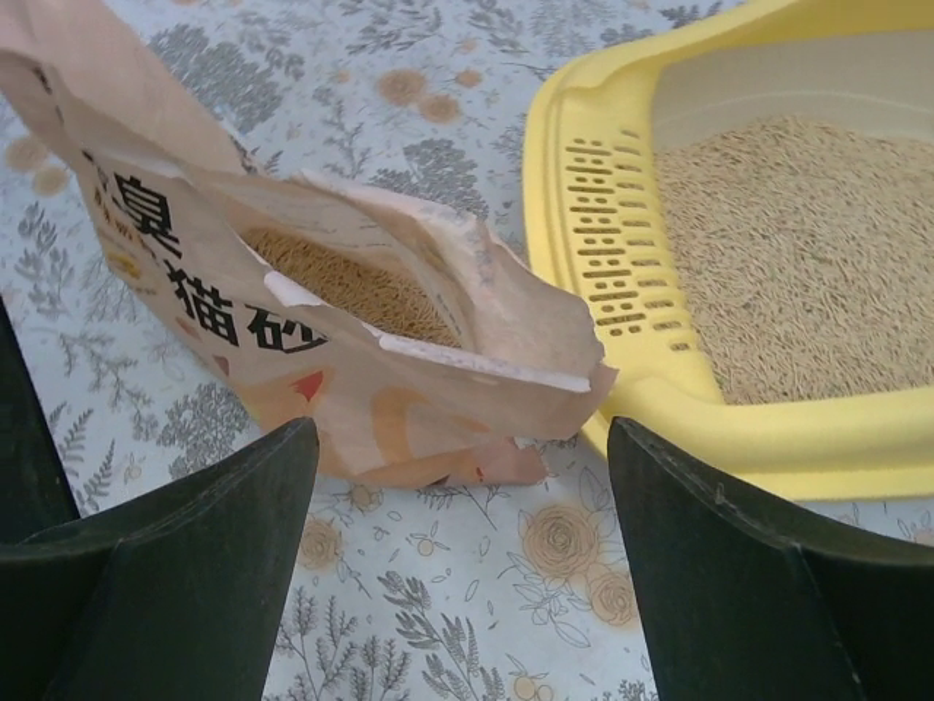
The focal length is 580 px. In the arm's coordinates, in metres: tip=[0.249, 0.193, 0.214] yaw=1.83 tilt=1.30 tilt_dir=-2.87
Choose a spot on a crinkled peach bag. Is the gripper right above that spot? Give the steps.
Crinkled peach bag: pixel (423, 409)
Spot straight below the gripper: (480, 532)
Offset right in the image ≈ -0.016 m
Offset up in the image ≈ 0.022 m
Image right, in the arm's axes = (cos(yaw), sin(yaw)) = (cos(1.83), sin(1.83)) = (-0.256, 0.967)
Image up, in the arm's axes = (-sin(yaw), cos(yaw)) = (-0.967, -0.256)
Move = offset right × image right + offset up × image up = -0.016 × (-0.256, 0.967) + 0.022 × (-0.967, -0.256) = (-0.017, -0.021) m
Target = tip + move = (0.249, 0.193) + (-0.017, -0.021) = (0.232, 0.172) m
Length of the move = √((-0.017)² + (-0.021)²) = 0.027 m
Lined up (within 0.02 m)? 0.027 ≥ 0.02, so no
